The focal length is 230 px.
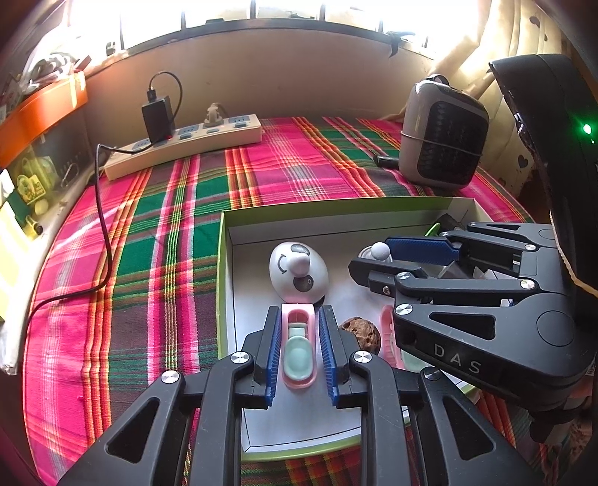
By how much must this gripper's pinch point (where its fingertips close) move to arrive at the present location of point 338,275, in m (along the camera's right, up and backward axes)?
(0.028, 0.020, -0.028)

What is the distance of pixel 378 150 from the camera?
1.012 feet

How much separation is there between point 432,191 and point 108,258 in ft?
1.094

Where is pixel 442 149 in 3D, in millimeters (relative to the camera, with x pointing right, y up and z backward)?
(162, 118, -203)

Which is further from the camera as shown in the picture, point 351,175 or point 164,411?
point 351,175

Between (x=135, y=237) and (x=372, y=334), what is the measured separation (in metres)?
0.211

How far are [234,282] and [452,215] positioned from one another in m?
0.212

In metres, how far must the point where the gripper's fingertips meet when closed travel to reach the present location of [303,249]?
0.040

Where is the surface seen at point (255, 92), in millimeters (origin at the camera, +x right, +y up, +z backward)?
(-87, 321, -371)

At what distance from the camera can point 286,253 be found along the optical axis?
140 millimetres

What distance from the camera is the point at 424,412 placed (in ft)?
0.165

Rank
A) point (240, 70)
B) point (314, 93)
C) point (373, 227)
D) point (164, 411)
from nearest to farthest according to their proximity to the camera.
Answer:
point (164, 411) → point (373, 227) → point (240, 70) → point (314, 93)

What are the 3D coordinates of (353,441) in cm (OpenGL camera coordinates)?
(2.2, -7.7, -6.9)

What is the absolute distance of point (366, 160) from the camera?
0.280m

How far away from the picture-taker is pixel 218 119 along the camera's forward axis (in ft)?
0.954

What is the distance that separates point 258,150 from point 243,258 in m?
0.184

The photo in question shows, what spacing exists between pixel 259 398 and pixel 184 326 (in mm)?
92

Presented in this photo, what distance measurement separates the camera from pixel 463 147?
19.6 cm

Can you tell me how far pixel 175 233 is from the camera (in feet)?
0.595

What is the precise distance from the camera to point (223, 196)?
0.213 meters

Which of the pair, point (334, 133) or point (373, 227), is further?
point (334, 133)

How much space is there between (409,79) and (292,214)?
0.520 metres

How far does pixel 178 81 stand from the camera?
1.000 feet

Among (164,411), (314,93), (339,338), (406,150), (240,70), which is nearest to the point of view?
(164,411)

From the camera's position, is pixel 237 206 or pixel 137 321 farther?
pixel 237 206

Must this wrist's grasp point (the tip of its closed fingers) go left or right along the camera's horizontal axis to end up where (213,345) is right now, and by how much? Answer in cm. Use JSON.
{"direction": "left", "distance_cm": 5.1}

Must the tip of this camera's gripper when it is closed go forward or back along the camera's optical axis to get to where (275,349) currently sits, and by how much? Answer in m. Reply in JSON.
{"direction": "back", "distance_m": 0.044}
